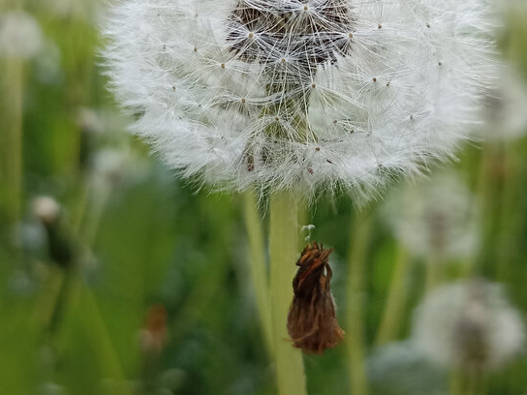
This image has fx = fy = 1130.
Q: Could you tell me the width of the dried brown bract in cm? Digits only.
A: 0.6
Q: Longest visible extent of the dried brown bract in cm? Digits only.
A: 1.5
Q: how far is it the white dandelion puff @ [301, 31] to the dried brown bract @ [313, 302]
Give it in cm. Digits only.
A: 4.0
